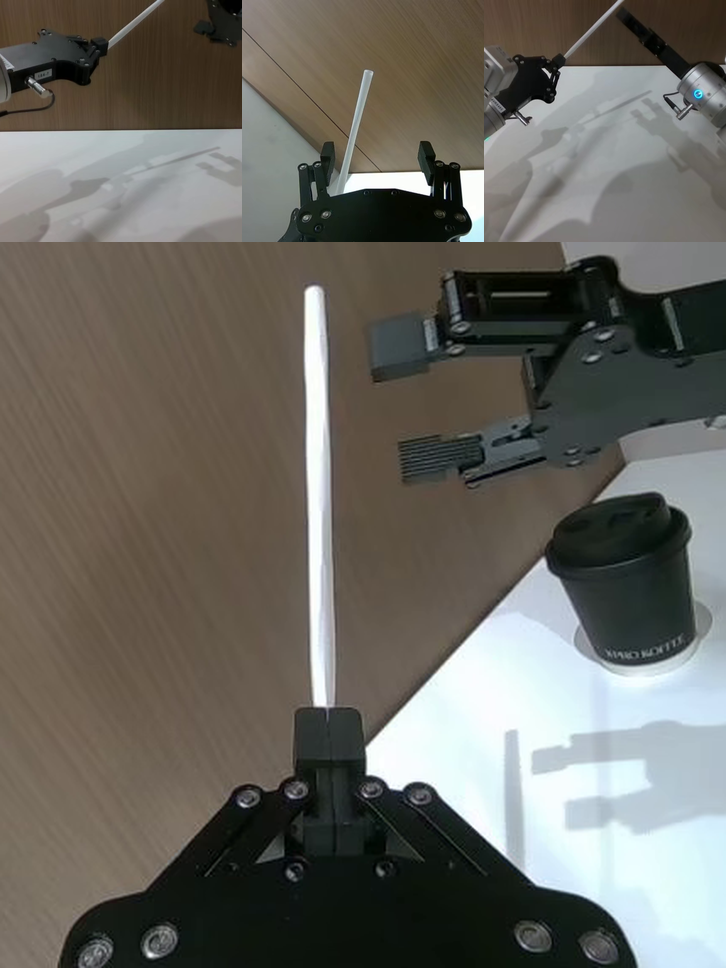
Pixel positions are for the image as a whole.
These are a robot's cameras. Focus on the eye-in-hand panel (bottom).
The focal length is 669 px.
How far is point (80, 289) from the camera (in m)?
0.376
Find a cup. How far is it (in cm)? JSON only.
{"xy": [628, 588], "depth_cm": 41.1}
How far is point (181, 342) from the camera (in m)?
0.417
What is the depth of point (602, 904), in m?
0.321
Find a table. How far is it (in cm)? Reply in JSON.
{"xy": [709, 784], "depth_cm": 35.1}
